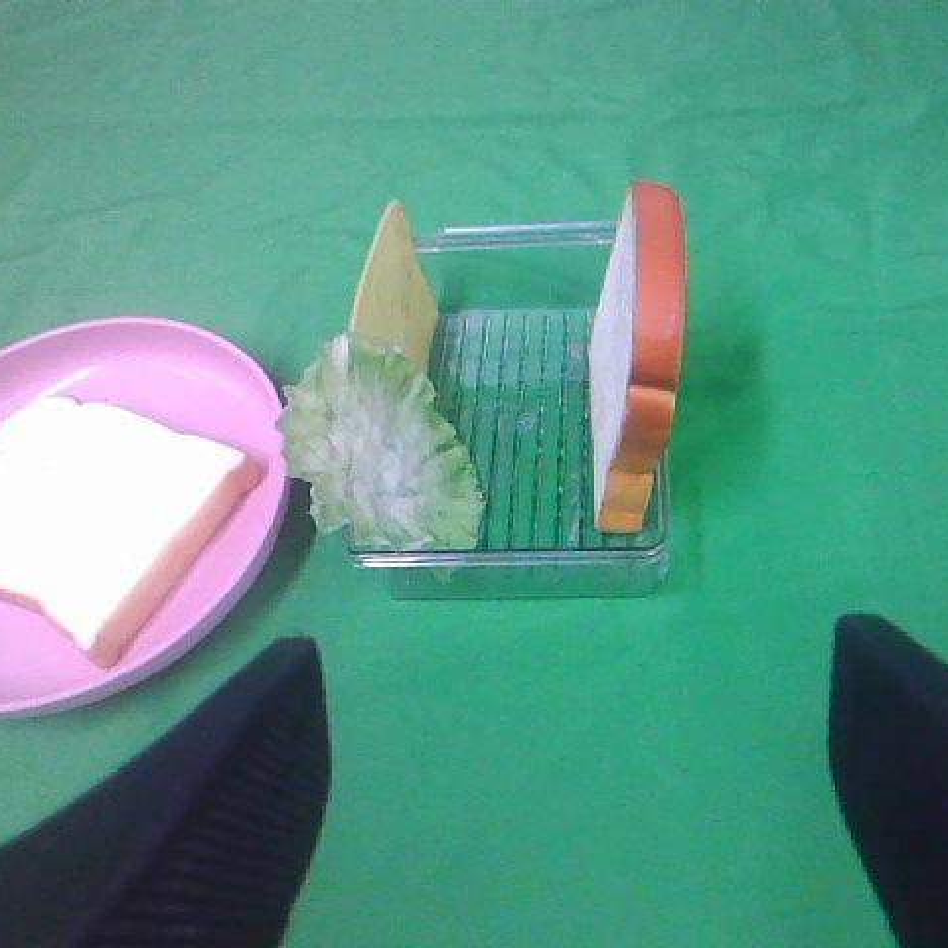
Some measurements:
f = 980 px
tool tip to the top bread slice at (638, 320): 249 mm
